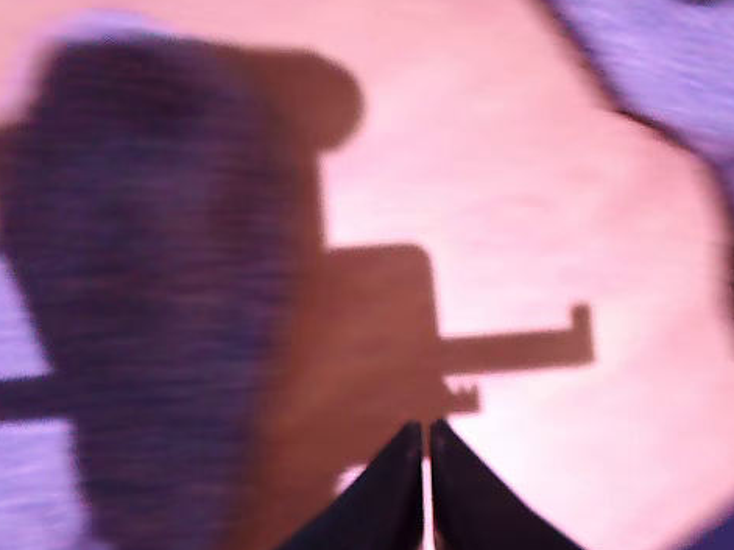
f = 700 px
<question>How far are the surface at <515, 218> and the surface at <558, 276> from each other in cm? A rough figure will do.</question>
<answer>2 centimeters</answer>
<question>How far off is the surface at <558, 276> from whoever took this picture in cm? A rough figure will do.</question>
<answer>23 centimeters</answer>
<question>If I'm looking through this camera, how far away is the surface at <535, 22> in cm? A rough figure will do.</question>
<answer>23 centimeters</answer>
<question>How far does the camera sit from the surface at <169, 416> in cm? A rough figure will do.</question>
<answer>21 centimeters</answer>
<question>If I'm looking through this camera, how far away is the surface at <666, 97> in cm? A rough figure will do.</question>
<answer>22 centimeters</answer>
